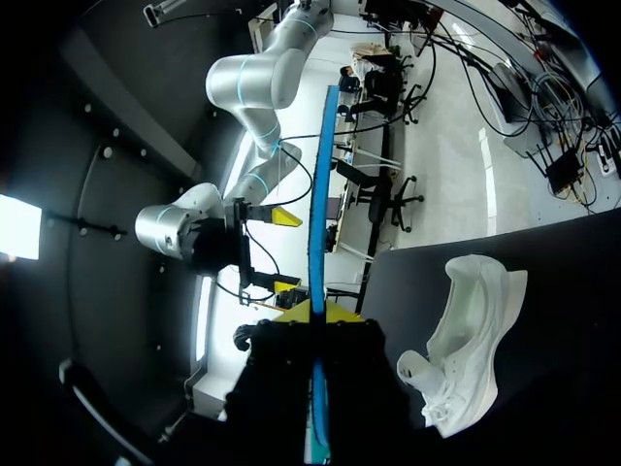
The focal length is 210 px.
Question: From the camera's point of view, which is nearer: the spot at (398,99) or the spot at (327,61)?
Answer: the spot at (398,99)

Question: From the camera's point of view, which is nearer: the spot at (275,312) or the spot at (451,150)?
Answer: the spot at (451,150)

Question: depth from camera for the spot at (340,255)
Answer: 3.29 meters

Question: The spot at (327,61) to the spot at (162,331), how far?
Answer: 6.97 meters

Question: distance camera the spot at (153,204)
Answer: 2.42 meters

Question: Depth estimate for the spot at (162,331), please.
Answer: 2.61 meters

